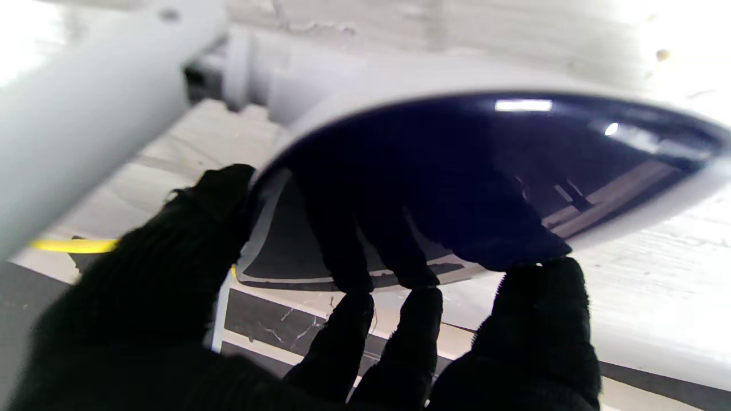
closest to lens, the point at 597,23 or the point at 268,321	The point at 597,23
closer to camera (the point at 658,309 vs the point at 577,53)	The point at 577,53
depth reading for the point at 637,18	7 cm
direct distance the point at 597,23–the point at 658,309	21 cm
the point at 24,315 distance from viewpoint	40 cm
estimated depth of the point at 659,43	7 cm
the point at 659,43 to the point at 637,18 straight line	1 cm
